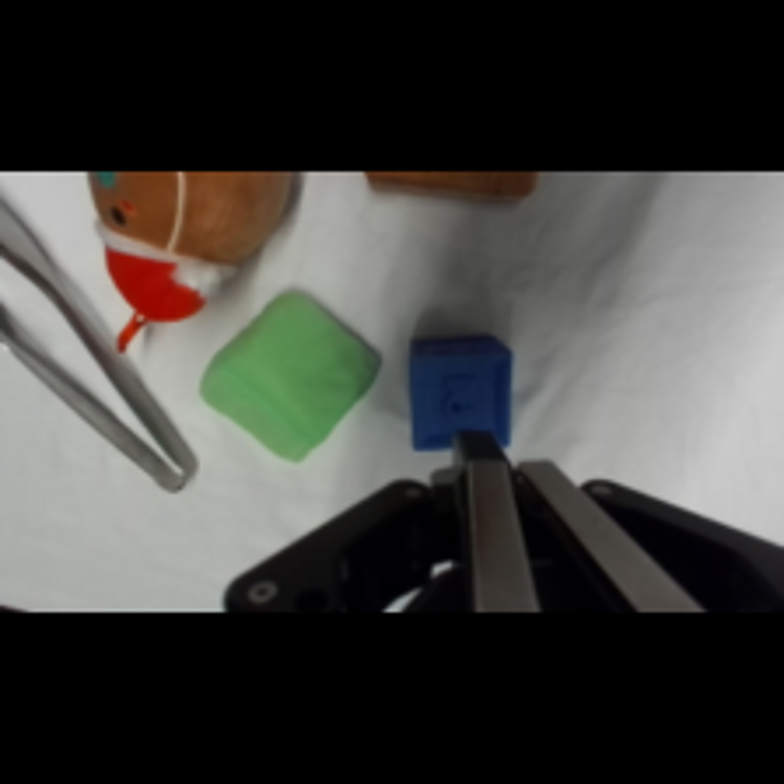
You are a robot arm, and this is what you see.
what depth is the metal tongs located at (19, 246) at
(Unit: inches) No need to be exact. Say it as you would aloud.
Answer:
ten inches
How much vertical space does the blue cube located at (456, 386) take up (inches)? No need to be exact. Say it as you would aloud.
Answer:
two inches
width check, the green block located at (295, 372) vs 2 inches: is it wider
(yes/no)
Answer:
yes
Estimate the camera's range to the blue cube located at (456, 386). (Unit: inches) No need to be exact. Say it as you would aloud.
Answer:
nine inches
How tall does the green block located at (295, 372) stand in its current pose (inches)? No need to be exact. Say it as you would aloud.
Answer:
two inches
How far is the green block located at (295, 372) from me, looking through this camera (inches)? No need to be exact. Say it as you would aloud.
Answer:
ten inches
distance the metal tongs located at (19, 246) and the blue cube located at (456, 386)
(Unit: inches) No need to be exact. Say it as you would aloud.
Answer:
eleven inches
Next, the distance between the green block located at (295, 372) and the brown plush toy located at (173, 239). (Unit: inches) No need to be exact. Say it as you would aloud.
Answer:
four inches
